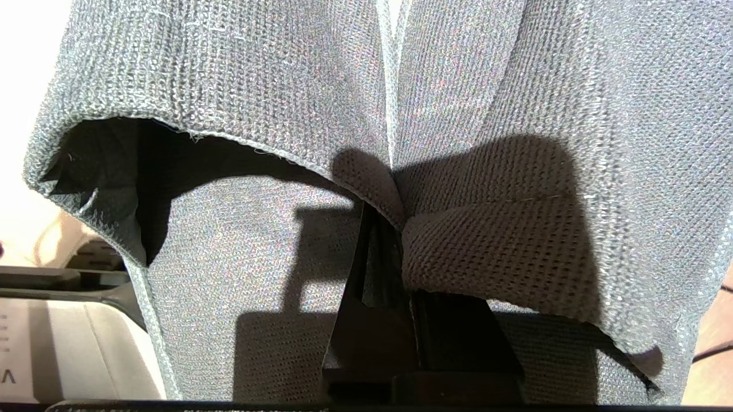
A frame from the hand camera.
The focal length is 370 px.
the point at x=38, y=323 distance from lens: 12.2 in
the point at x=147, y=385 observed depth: 12.6 in
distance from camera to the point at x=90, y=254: 18.0 in
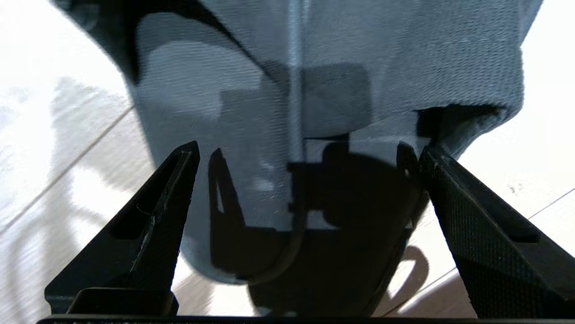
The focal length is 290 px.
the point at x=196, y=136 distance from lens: 5.5 in
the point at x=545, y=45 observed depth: 5.6 in
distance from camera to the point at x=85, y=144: 6.5 in
